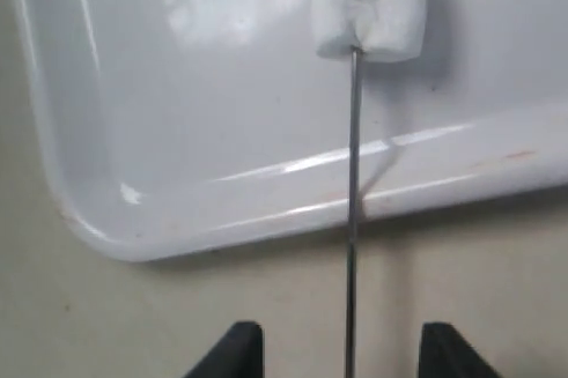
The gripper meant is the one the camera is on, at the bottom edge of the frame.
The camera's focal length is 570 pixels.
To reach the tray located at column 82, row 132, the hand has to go left.
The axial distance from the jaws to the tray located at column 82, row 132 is 8 cm.
